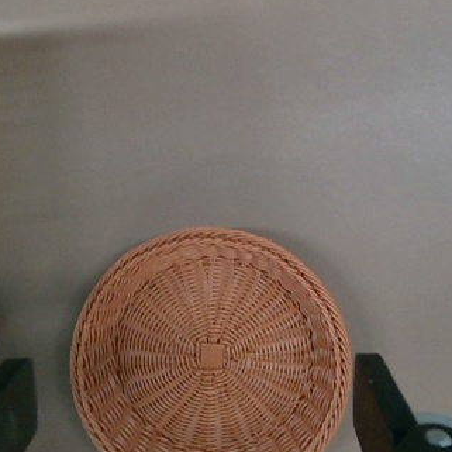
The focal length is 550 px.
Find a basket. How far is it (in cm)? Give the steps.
Position in the image: (210, 351)
Opposite edges: (87, 304), (336, 428)
Apparent span = √((336 - 87)² + (428 - 304)²) = 278 px
Actual span ≈ 29.4 cm
Distance from the camera = focal length × actual span / apparent span = 550 × 29.4 / 278 = 58.2 cm
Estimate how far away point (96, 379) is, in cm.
58.9
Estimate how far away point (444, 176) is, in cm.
62.1
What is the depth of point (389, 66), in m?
0.620
